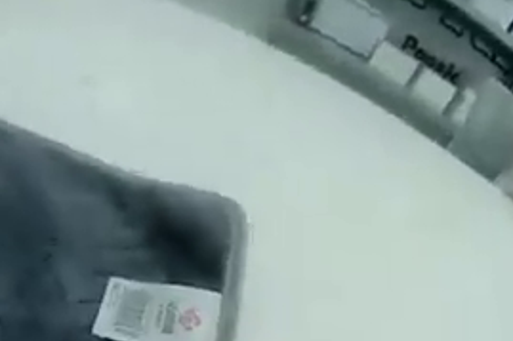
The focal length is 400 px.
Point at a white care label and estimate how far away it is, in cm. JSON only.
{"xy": [159, 317], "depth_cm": 16.6}
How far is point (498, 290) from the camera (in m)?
0.389
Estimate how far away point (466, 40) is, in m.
2.073
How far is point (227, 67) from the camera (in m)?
0.536
